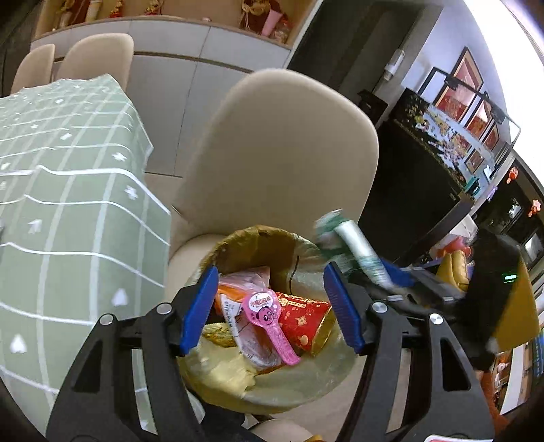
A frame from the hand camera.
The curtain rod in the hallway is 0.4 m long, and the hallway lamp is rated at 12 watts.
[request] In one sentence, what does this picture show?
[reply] It shows a black gripper over an open container of packets and small items, beside a cloth-covered table and beige chairs.
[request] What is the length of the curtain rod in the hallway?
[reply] The curtain rod in the hallway is 0.4 m long.
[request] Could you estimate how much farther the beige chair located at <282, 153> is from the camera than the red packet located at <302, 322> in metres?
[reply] 0.210 meters
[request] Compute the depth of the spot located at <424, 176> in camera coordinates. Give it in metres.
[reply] 1.210 meters
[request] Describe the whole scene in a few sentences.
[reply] A black gripper reaches toward a rounded, translucent yellowish container holding packets and a pink item. Beige chairs stand around a table with a green checked cloth. Shelves with small items and framed pictures on the wall are visible in the background.
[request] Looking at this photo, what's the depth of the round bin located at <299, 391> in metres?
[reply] 0.148 meters
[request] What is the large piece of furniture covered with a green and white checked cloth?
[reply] It appears to be a table.
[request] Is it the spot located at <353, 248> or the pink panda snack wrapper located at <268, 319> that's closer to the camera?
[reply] the spot located at <353, 248>
